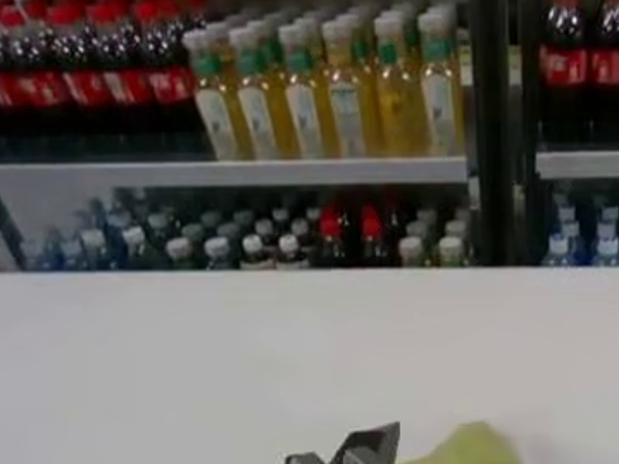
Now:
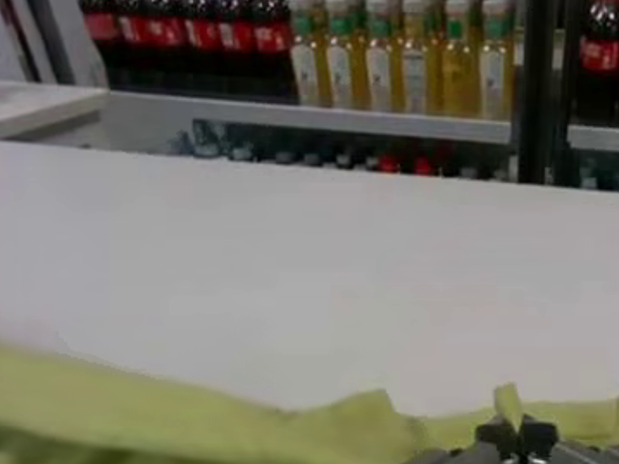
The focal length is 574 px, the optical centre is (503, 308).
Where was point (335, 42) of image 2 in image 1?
[247, 82]
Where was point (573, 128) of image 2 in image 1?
[541, 156]
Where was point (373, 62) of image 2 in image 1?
[296, 102]
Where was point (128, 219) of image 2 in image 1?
out of view
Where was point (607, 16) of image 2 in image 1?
[569, 21]
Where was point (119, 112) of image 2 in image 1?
[7, 188]
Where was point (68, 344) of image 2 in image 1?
out of view
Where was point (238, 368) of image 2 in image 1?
out of view
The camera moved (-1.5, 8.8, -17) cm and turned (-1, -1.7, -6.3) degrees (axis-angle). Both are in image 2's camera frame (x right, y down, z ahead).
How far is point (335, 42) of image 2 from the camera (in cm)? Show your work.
Same point in image 1: (247, 82)
Lens distortion: small
Corrected for the turn = (247, 82) rotated by (1, 1.7, 6.3) degrees = (292, 47)
Parallax in x = 292 − 335 = -43 px
Pixels from centre = 292 − 503 = -211 px
Depth = (focal length × move right − pixels from centre × move ahead) ÷ parallax = (574 × (-1.5) − (-211) × (-17)) ÷ (-43) = (-861 − 3587) ÷ (-43) = -4448 ÷ (-43) = 103.4 cm
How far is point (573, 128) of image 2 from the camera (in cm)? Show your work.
Same point in image 1: (541, 156)
Lens distortion: small
Corrected for the turn = (541, 156) rotated by (1, 1.7, 6.3) degrees = (575, 151)
Parallax in y = 151 − 128 = 23 px
Pixels from centre = 151 − 308 = -157 px
Depth = (focal length × move down − pixels from centre × move ahead) ÷ parallax = (574 × 8.8 − (-157) × (-17)) ÷ 23 = (5051.2 − 2669) ÷ 23 = 2382.2 ÷ 23 = 103.6 cm
